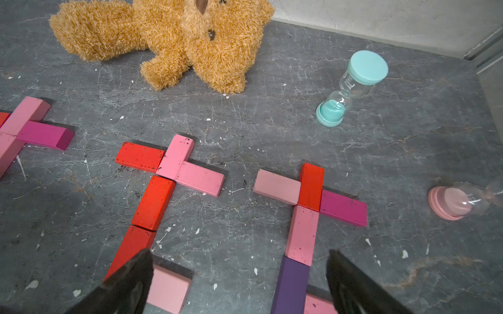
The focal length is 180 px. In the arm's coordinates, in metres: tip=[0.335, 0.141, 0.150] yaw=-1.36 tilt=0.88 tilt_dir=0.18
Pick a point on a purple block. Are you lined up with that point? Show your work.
Purple block: at (289, 302)
Going straight down, the gripper lands at: (237, 248)
Offset right in the picture: about 0.057 m
Offset up in the picture: about -0.049 m
Picture right, in the arm's axes = (cos(yaw), sin(yaw)) = (cos(-1.36), sin(-1.36)) = (0.209, -0.978)
Picture up, in the arm's axes = (-sin(yaw), cos(yaw)) = (0.978, 0.209)
Move = offset right * picture right + offset up * picture up = 0.057 * (0.209, -0.978) + (-0.049) * (0.978, 0.209) = (-0.036, -0.066) m
Target = tip + move = (0.335, 0.141) + (-0.036, -0.066) = (0.299, 0.075) m
Length of the move = sqrt((-0.036)^2 + (-0.066)^2) = 0.075 m
Lined up (within 0.02 m)? 0.075 >= 0.02, so no
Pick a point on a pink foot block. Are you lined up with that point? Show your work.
Pink foot block: at (276, 186)
Going straight down, the gripper lands at: (237, 248)
Offset right in the picture: about 0.050 m
Offset up in the picture: about 0.071 m
Picture right, in the arm's axes = (cos(yaw), sin(yaw)) = (cos(-1.36), sin(-1.36)) = (0.209, -0.978)
Picture up, in the arm's axes = (-sin(yaw), cos(yaw)) = (0.978, 0.209)
Move = offset right * picture right + offset up * picture up = 0.050 * (0.209, -0.978) + 0.071 * (0.978, 0.209) = (0.080, -0.034) m
Target = tip + move = (0.335, 0.141) + (0.080, -0.034) = (0.415, 0.107) m
Length of the move = sqrt(0.080^2 + (-0.034)^2) = 0.087 m
Lined up (within 0.02 m)? 0.087 >= 0.02, so no
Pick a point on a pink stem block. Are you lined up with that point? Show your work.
Pink stem block: at (40, 134)
Going straight down, the gripper lands at: (237, 248)
Offset right in the picture: about -0.283 m
Offset up in the picture: about 0.133 m
Picture right, in the arm's axes = (cos(yaw), sin(yaw)) = (cos(-1.36), sin(-1.36)) = (0.209, -0.978)
Picture up, in the arm's axes = (-sin(yaw), cos(yaw)) = (0.978, 0.209)
Move = offset right * picture right + offset up * picture up = -0.283 * (0.209, -0.978) + 0.133 * (0.978, 0.209) = (0.071, 0.305) m
Target = tip + move = (0.335, 0.141) + (0.071, 0.305) = (0.406, 0.446) m
Length of the move = sqrt(0.071^2 + 0.305^2) = 0.313 m
Lined up (within 0.02 m)? 0.313 >= 0.02, so no
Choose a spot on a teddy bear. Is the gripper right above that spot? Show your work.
Teddy bear: at (205, 35)
Going straight down, the gripper lands at: (237, 248)
Offset right in the picture: about -0.052 m
Offset up in the picture: about 0.246 m
Picture right, in the arm's axes = (cos(yaw), sin(yaw)) = (cos(-1.36), sin(-1.36)) = (0.209, -0.978)
Picture up, in the arm's axes = (-sin(yaw), cos(yaw)) = (0.978, 0.209)
Move = offset right * picture right + offset up * picture up = -0.052 * (0.209, -0.978) + 0.246 * (0.978, 0.209) = (0.230, 0.102) m
Target = tip + move = (0.335, 0.141) + (0.230, 0.102) = (0.565, 0.243) m
Length of the move = sqrt(0.230^2 + 0.102^2) = 0.252 m
Lined up (within 0.02 m)? 0.252 >= 0.02, so no
